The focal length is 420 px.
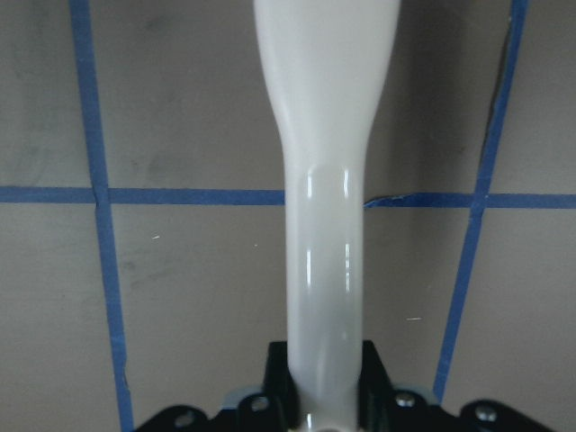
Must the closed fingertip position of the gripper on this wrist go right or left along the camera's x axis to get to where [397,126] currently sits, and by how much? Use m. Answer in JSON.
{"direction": "right", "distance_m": 0.052}

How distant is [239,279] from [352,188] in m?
0.18

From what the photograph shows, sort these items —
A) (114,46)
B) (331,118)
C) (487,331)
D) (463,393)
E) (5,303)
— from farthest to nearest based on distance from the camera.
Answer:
1. (463,393)
2. (487,331)
3. (5,303)
4. (114,46)
5. (331,118)

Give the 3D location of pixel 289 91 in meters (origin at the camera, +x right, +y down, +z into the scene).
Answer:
(-0.001, -0.033, 0.113)

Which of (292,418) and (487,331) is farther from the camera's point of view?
(487,331)

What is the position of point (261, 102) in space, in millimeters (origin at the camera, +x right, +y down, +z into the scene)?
(-18, -64, 240)

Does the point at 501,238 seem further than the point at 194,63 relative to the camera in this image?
Yes

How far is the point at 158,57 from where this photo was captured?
227 mm

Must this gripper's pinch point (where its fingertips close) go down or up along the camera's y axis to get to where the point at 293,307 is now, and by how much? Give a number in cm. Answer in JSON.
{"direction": "up", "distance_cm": 3.2}

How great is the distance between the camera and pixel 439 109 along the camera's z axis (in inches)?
9.74

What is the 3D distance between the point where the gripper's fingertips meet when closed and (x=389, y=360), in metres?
0.17

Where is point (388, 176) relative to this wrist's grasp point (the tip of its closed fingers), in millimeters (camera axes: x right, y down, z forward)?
(49, -83, 102)

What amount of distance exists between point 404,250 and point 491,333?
10.2 cm

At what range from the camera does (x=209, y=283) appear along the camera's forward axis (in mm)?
279

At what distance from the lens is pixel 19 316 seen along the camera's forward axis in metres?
0.28

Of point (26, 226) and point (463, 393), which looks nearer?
point (26, 226)

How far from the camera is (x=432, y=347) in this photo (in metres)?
0.31

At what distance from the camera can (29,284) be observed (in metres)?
0.27

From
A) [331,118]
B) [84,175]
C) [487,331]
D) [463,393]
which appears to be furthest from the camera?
[463,393]

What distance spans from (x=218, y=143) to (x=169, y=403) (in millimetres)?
202

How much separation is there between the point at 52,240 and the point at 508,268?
0.30m

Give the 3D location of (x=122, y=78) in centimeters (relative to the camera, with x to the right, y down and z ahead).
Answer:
(-9.4, -7.4, 23.0)

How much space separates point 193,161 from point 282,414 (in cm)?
17.2

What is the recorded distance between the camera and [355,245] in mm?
123

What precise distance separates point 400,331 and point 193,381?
15.6cm

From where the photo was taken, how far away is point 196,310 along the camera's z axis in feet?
0.94

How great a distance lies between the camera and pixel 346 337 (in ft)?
0.41
